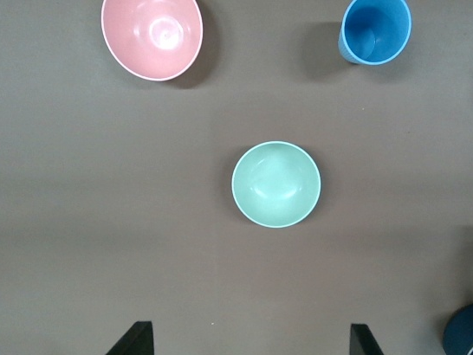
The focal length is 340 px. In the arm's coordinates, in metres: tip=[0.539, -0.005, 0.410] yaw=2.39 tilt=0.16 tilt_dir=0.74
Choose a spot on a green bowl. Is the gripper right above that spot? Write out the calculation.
Green bowl: pixel (275, 177)
Going straight down, the gripper lands at: (270, 178)
Gap right in the image ≈ 0.009 m
Gap up in the image ≈ 0.000 m
Image right, in the arm's axes = (cos(yaw), sin(yaw)) = (cos(2.39), sin(2.39)) = (-0.731, 0.683)
Image up, in the arm's axes = (-sin(yaw), cos(yaw)) = (-0.683, -0.731)
Move = gap right × image right + gap up × image up = 0.009 × (-0.731, 0.683) + 0.000 × (-0.683, -0.731) = (-0.007, 0.006) m
Goal = tip + move = (0.539, -0.005) + (-0.007, 0.006) = (0.532, 0.001) m
Length of the move = √((-0.007)² + 0.006²) = 0.009 m
Lined up (within 0.02 m)? 0.009 < 0.02, so yes
